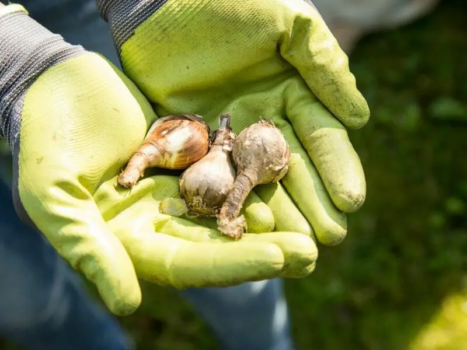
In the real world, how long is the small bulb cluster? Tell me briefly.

Approximately 10.5 cm.

